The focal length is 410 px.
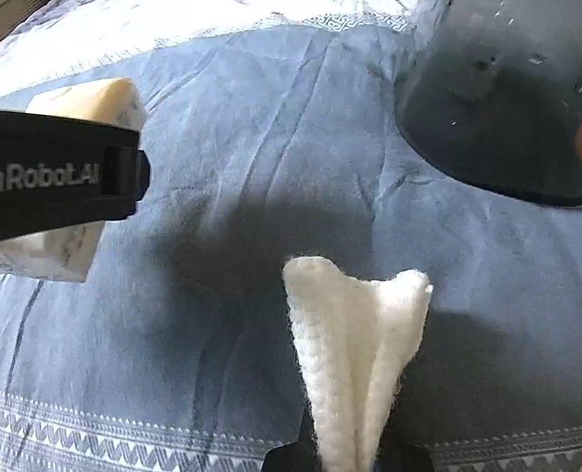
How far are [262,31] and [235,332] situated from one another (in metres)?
0.241

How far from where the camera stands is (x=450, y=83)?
15.3 centimetres

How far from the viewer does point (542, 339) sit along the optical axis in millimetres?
112

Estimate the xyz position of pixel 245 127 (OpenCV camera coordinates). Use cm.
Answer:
(-2.4, -5.5, 20.0)

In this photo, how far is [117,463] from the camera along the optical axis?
0.344 feet

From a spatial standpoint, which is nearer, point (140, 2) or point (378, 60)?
point (378, 60)

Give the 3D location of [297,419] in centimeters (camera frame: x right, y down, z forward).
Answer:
(0.1, 5.3, 11.1)

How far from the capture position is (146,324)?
0.136m

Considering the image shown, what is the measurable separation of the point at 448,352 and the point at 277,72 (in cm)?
19.0

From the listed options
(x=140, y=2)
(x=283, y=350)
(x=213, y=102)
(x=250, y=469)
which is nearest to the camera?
(x=250, y=469)

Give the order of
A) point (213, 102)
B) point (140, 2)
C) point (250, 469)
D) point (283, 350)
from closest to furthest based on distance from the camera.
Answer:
point (250, 469), point (283, 350), point (213, 102), point (140, 2)

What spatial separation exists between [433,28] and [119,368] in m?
0.178

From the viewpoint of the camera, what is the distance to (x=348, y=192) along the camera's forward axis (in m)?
0.162

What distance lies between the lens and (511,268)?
13.1 cm

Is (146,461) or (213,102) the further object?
(213,102)

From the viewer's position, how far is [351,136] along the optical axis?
0.185m

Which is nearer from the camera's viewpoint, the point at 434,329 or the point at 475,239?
the point at 434,329

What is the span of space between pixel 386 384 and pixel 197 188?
12.1 centimetres

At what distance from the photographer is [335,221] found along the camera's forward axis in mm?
153

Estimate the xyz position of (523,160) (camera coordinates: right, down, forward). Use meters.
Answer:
(0.094, -0.035, 0.148)

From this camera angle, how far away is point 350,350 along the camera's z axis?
0.317 feet

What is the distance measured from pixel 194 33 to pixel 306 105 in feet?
0.562

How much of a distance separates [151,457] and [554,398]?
12.7 cm
